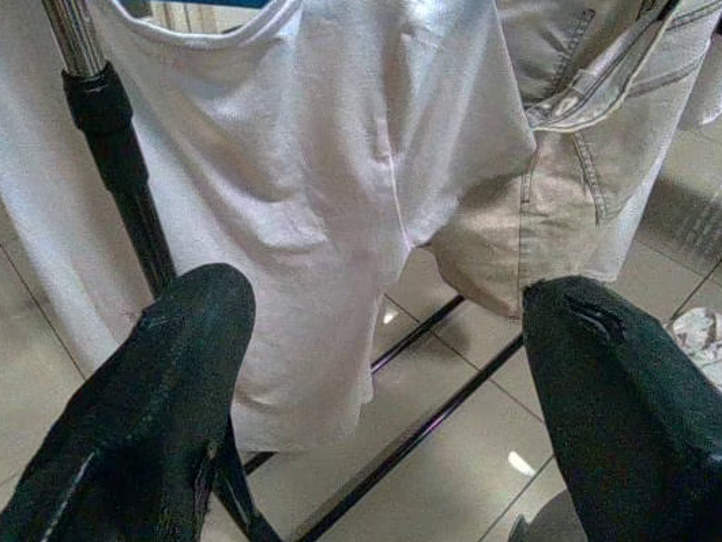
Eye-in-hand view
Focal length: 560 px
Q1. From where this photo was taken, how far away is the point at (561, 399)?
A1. around 88 millimeters

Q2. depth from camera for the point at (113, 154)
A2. around 308 millimeters

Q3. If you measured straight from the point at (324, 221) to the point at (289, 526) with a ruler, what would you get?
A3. around 637 millimeters

